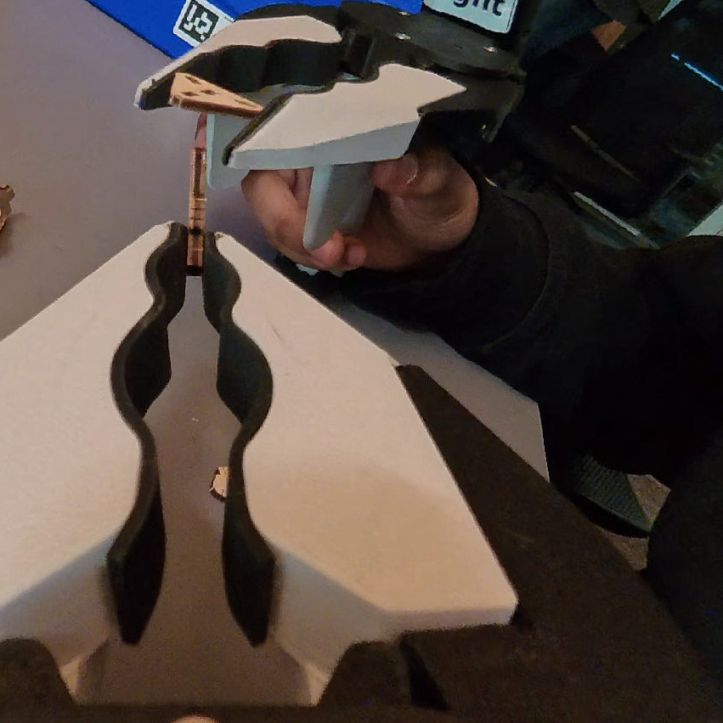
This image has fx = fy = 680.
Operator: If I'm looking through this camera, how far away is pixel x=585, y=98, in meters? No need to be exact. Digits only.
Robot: 2.57
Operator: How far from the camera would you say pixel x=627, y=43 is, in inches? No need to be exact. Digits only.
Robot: 100
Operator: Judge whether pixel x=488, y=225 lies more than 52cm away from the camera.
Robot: No
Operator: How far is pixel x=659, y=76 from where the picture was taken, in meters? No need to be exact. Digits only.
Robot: 2.45
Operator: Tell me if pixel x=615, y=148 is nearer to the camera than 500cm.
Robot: Yes
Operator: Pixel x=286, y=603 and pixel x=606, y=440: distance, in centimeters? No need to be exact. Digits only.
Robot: 38
